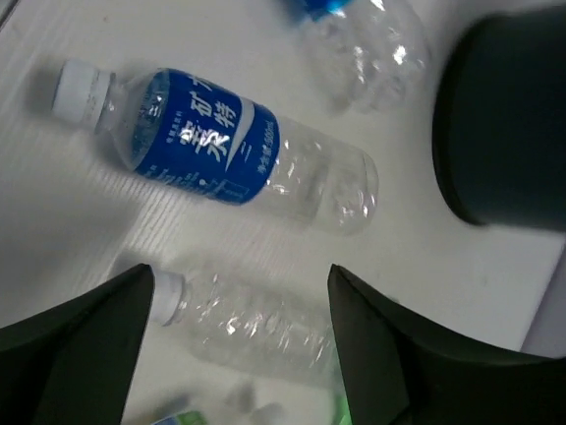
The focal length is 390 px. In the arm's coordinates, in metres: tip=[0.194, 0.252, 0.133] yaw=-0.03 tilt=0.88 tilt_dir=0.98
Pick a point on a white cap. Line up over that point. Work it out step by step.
White cap: at (84, 84)
Going straight down, the gripper lands at: (145, 229)
Gap right in the picture: about -0.040 m
Gap up in the picture: about 0.079 m
Picture right, in the arm's axes = (cos(yaw), sin(yaw)) = (cos(-0.03), sin(-0.03)) = (1.000, -0.030)
Picture up, in the arm's axes = (-sin(yaw), cos(yaw)) = (0.030, 1.000)
Move = gap right * picture right + gap up * picture up = -0.040 * (1.000, -0.030) + 0.079 * (0.030, 1.000) = (-0.038, 0.080) m
Goal = tip + move = (0.194, 0.252) + (-0.038, 0.080) = (0.156, 0.332) m
Distance to move = sqrt((-0.038)^2 + 0.080^2) = 0.089 m
Already lined up (within 0.02 m)? 0.089 >= 0.02, so no
